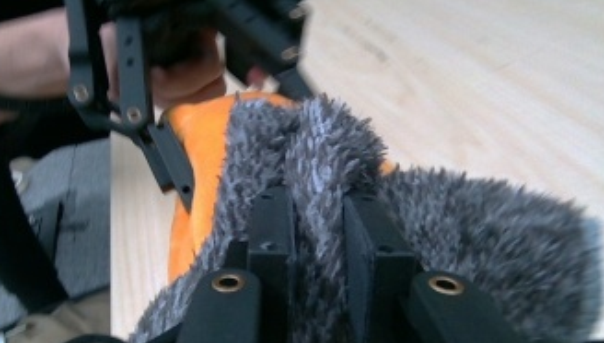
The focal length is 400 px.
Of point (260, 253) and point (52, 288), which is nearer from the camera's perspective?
point (260, 253)

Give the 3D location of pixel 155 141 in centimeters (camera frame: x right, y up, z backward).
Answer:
(-5.5, 1.1, -14.7)

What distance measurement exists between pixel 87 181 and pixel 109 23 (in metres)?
1.461

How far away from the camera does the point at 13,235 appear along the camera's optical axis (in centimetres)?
40.8

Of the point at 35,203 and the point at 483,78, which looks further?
the point at 35,203

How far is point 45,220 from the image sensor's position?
4.280 feet

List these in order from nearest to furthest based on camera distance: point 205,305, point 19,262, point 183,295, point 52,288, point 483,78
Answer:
point 205,305 → point 183,295 → point 483,78 → point 19,262 → point 52,288

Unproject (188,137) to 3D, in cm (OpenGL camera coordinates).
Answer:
(-4.1, 1.2, -14.3)

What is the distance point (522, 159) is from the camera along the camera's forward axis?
0.259m

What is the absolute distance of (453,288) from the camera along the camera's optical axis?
0.068 meters

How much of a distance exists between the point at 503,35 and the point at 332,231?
0.355 metres

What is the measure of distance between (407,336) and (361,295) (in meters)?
0.011

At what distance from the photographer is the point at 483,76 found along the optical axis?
13.04 inches

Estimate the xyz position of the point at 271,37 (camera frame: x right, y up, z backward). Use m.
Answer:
(-0.013, 0.057, -0.172)

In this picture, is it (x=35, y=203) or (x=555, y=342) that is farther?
(x=35, y=203)

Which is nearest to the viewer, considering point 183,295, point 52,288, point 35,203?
point 183,295

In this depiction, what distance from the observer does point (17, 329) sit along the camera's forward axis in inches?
13.04

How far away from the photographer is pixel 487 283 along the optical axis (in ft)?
0.295

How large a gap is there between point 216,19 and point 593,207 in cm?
21.9

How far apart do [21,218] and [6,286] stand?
0.099 m

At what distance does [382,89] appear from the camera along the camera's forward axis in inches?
13.54

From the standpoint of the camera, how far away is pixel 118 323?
0.222 meters

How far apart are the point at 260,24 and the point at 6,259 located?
423mm
